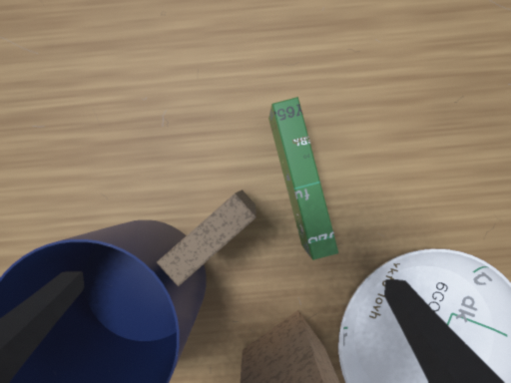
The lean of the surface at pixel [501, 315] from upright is 46 degrees.
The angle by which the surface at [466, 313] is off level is 0 degrees.
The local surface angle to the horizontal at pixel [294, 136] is 0 degrees.
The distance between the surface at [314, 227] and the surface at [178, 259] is 83mm.
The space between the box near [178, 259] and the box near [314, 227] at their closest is 23mm.
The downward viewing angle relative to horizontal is 89 degrees.
